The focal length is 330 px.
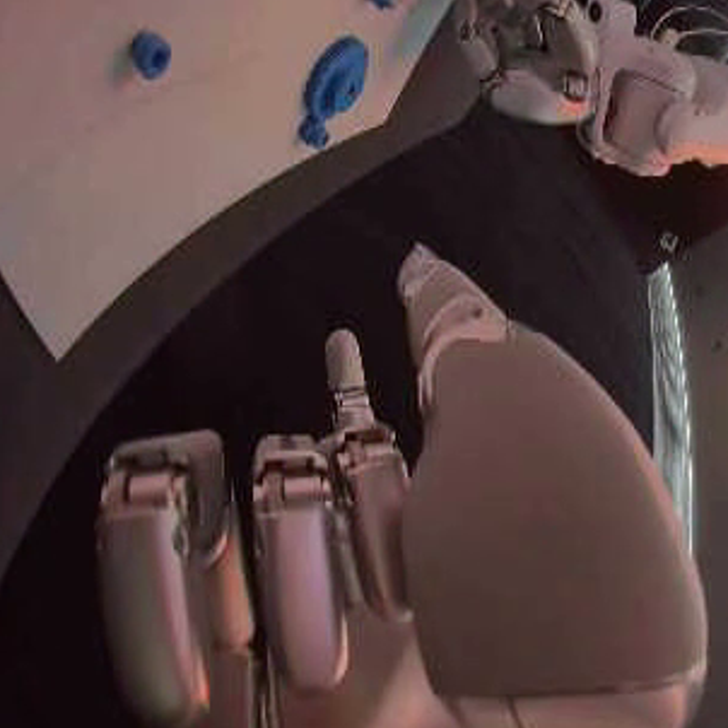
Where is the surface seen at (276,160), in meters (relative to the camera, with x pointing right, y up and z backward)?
(-0.080, 0.140, -0.264)

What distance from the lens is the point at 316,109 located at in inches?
9.23

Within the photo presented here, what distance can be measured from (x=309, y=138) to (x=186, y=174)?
0.11m

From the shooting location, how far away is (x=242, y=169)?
0.23 meters

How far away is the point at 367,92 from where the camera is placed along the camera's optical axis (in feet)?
0.97

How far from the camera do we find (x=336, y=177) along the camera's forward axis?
16.36 inches

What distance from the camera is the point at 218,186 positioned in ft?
0.73

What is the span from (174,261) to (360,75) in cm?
18.9

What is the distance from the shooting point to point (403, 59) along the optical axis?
293 millimetres

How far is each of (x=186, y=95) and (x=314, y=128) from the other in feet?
0.43

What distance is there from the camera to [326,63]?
20.6 cm

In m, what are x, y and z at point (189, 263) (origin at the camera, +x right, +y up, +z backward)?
(-0.157, 0.072, -0.271)

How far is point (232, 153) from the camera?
21.0 cm

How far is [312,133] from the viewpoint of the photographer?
256mm

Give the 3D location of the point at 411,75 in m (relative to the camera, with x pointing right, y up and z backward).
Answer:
(0.044, 0.284, -0.344)
